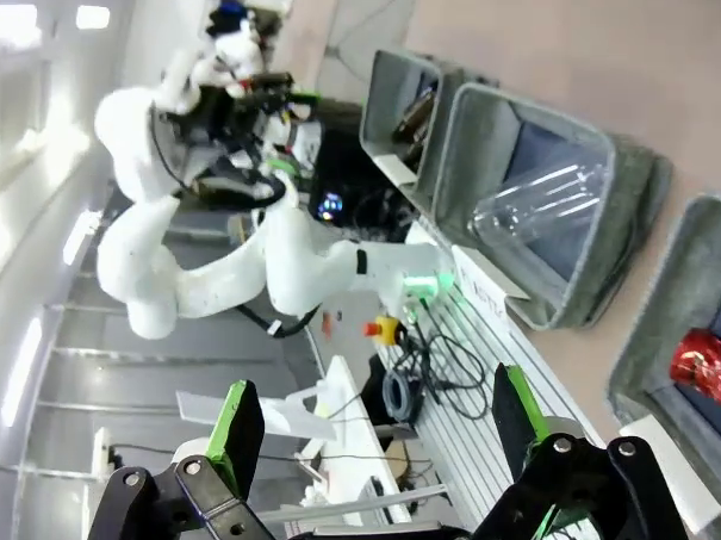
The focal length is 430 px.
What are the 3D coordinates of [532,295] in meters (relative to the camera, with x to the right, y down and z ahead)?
(0.207, 0.029, 0.495)

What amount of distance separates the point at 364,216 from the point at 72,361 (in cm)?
285.7

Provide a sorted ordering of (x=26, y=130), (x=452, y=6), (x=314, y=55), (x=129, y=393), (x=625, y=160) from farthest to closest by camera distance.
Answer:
(x=129, y=393) → (x=26, y=130) → (x=314, y=55) → (x=452, y=6) → (x=625, y=160)

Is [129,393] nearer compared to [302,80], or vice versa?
[302,80]

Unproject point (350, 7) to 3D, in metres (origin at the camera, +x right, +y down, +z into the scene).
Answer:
(-0.042, -1.072, 1.546)

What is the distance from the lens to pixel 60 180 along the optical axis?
3.307 metres

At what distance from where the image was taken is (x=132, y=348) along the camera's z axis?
3601 millimetres

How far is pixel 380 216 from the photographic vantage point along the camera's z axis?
105.71 inches

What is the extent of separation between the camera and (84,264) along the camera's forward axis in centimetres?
399.9

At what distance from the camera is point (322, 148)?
1.980m

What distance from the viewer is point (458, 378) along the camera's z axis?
864mm

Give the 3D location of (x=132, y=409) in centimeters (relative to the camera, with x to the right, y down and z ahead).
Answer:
(-194.7, 117.4, 320.6)

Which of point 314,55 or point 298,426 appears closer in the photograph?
point 298,426

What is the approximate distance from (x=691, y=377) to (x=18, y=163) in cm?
358.1

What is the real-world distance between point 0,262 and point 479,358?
3.008m

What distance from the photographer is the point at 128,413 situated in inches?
124.61

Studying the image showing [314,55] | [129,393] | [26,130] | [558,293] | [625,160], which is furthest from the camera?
[129,393]

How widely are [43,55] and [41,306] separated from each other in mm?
2105

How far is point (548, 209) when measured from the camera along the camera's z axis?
45.5cm

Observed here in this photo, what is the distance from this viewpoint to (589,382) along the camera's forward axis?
0.429 metres

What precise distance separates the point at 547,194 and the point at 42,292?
3.958 meters

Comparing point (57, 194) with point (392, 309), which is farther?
point (57, 194)

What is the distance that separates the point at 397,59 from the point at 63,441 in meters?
3.538
